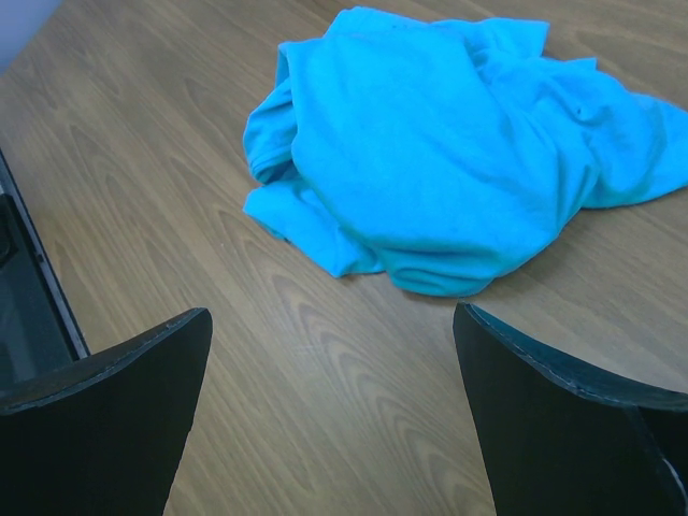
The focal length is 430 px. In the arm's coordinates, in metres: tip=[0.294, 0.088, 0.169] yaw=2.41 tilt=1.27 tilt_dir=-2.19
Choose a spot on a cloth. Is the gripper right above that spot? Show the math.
Cloth: at (426, 153)
Spot straight below the gripper: (420, 366)
Offset right in the picture ≈ 0.028 m
Offset up in the picture ≈ 0.110 m
Picture right, in the arm's axes = (cos(yaw), sin(yaw)) = (cos(2.41), sin(2.41)) = (-0.744, 0.668)
Picture up, in the arm's axes = (-sin(yaw), cos(yaw)) = (-0.668, -0.744)
Move = offset right * picture right + offset up * picture up = 0.028 * (-0.744, 0.668) + 0.110 * (-0.668, -0.744) = (-0.094, -0.063) m
Goal = tip + move = (0.294, 0.088) + (-0.094, -0.063) = (0.200, 0.025) m
Distance to move = sqrt((-0.094)^2 + (-0.063)^2) = 0.113 m
Lined up (within 0.02 m)? 0.113 >= 0.02, so no
